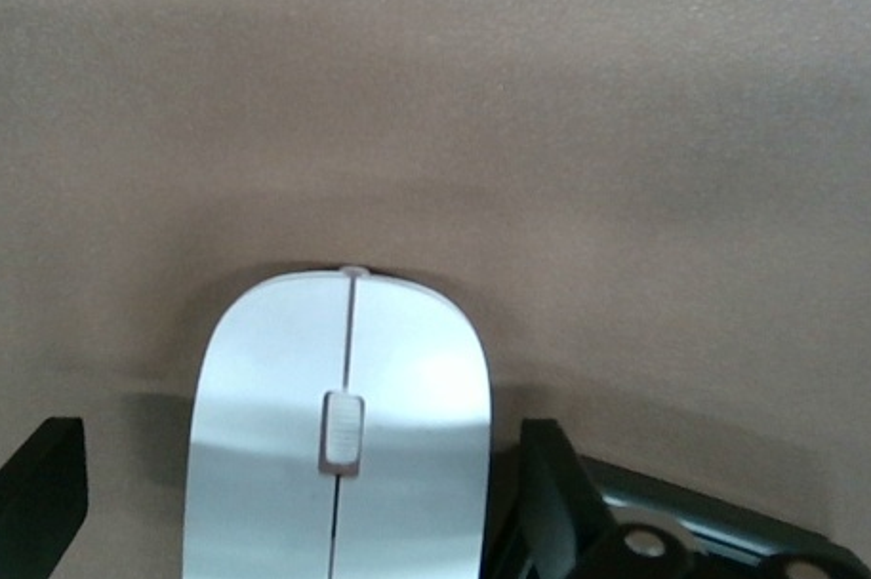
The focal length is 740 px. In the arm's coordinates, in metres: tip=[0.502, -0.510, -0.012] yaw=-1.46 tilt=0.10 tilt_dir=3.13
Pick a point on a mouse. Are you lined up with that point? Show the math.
Mouse: at (340, 456)
Where the gripper would land: (302, 462)
Offset right in the image ≈ 0.010 m
Offset up in the image ≈ 0.018 m
Image right, in the arm's axes = (cos(yaw), sin(yaw)) = (cos(-1.46), sin(-1.46)) = (0.111, -0.994)
Image up, in the arm's axes = (-sin(yaw), cos(yaw)) = (0.994, 0.111)
Move = offset right · image right + offset up · image up = 0.010 · (0.111, -0.994) + 0.018 · (0.994, 0.111) = (0.019, -0.008) m
Goal = tip + move = (0.502, -0.510) + (0.019, -0.008) = (0.521, -0.518) m
Distance to move = √(0.019² + (-0.008)²) = 0.021 m
Lined up (within 0.02 m)? 0.021 ≥ 0.02, so no
